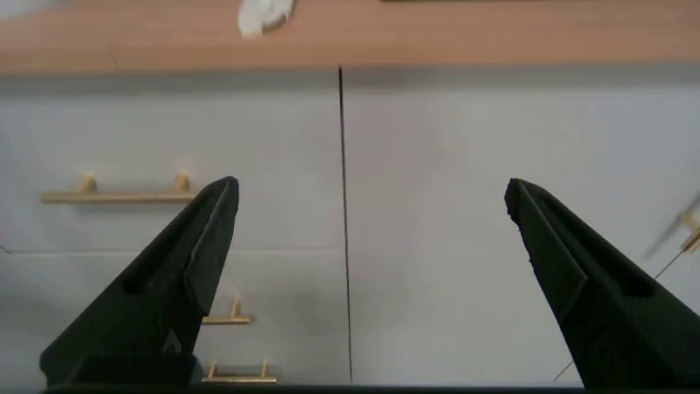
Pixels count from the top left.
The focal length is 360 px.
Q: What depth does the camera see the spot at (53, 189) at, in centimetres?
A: 31.5 cm
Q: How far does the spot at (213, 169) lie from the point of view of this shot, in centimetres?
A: 29.9 cm
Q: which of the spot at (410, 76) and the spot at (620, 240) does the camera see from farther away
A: the spot at (620, 240)
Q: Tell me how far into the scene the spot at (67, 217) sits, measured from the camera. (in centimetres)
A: 34.2 cm
